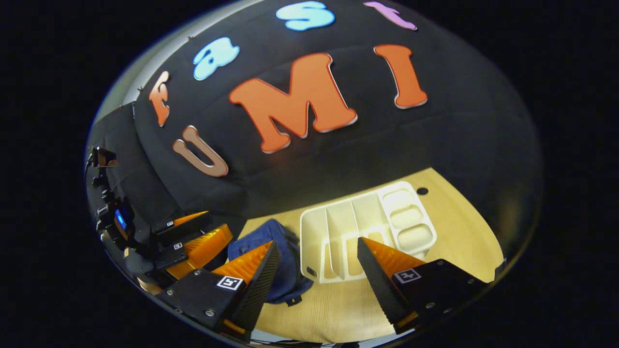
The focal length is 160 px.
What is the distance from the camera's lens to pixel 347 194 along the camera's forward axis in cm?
71.9

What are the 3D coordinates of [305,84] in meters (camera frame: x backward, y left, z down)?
(-0.384, 0.014, -0.317)

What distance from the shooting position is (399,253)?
96 millimetres

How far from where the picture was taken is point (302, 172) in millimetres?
620

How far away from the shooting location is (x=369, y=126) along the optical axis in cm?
47.8

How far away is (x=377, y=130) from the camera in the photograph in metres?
0.49

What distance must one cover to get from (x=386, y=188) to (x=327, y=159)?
25.7 centimetres

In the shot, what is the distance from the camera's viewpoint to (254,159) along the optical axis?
571mm

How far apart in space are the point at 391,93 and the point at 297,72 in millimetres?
311

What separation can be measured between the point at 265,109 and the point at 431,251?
716mm

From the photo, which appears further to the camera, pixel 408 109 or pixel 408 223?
pixel 408 109

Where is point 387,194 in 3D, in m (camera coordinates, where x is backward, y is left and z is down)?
(-0.394, -0.215, 0.051)

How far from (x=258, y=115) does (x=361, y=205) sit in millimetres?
461

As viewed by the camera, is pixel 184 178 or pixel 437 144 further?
pixel 184 178

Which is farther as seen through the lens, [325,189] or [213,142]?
[325,189]

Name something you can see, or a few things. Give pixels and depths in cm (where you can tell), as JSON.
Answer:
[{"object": "wooden table", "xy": [449, 232]}, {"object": "schoolbag", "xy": [285, 270], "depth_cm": 38.6}, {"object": "bookshelf rack", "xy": [367, 227], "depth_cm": 48.8}]

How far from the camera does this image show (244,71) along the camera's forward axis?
34.8 cm

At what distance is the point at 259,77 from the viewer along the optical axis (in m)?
0.36
